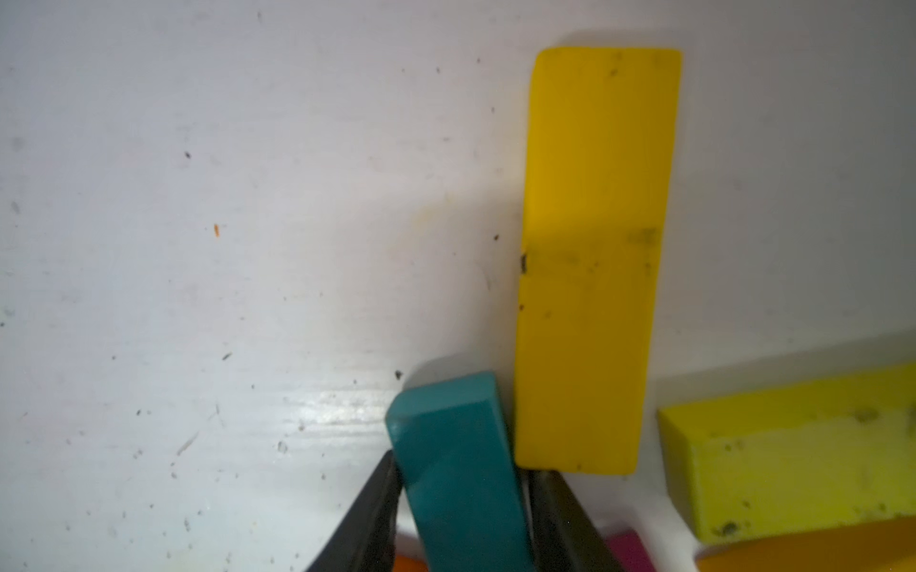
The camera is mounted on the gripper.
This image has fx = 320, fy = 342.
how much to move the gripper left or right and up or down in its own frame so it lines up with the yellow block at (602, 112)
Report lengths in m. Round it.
right by 0.03 and up by 0.09
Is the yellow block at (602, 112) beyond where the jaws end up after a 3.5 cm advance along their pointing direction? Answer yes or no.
No.
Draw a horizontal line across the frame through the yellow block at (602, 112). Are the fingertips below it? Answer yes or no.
Yes.
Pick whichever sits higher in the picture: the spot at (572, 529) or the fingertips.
The fingertips.
